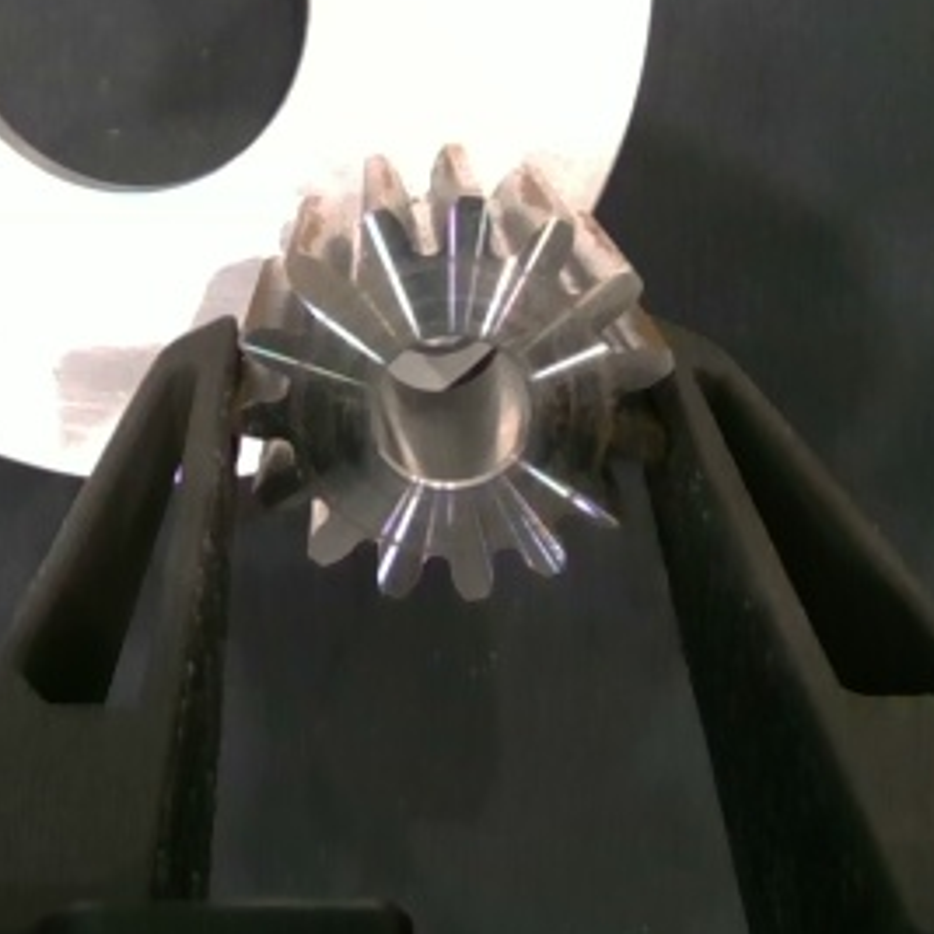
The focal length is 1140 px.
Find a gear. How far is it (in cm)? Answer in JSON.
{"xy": [449, 334], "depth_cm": 10.4}
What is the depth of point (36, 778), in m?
0.07
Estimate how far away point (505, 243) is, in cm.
10.7
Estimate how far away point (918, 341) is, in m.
0.16
